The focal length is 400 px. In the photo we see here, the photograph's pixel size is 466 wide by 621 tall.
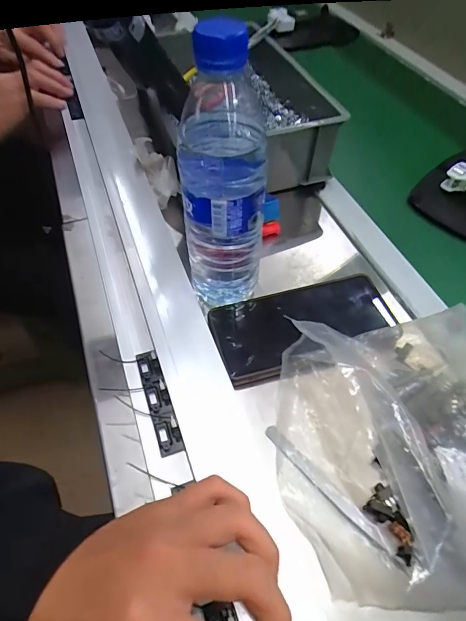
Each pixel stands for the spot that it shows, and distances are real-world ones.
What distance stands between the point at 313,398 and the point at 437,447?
0.10 metres

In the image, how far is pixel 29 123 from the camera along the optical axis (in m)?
0.58

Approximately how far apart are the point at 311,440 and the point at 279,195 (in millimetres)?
317

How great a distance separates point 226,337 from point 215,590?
246mm

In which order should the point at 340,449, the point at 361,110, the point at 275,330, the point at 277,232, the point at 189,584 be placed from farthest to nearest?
1. the point at 361,110
2. the point at 277,232
3. the point at 275,330
4. the point at 340,449
5. the point at 189,584

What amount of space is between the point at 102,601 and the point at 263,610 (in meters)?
0.07

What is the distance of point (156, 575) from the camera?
0.18m

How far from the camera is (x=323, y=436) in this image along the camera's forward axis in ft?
1.03

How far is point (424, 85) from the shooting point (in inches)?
25.85

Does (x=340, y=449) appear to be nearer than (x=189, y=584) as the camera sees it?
No

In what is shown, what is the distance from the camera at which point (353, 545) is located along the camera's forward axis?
26.4 cm

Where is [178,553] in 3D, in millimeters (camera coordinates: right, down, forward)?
(-27, 119, 196)

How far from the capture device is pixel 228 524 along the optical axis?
21.6cm

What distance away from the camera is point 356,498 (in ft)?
0.93

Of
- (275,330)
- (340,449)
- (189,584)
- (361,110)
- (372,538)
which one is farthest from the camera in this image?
(361,110)

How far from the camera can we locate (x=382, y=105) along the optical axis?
640mm

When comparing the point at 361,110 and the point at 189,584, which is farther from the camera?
the point at 361,110

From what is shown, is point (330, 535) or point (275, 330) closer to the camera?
point (330, 535)

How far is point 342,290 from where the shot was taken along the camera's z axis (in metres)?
0.40

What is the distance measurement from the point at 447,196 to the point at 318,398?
0.34m

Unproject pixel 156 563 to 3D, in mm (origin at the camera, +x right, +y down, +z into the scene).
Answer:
(-36, 120, 189)

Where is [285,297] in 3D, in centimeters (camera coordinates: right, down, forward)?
(5.1, -1.3, 38.7)

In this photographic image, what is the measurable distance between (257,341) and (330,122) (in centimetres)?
25.9
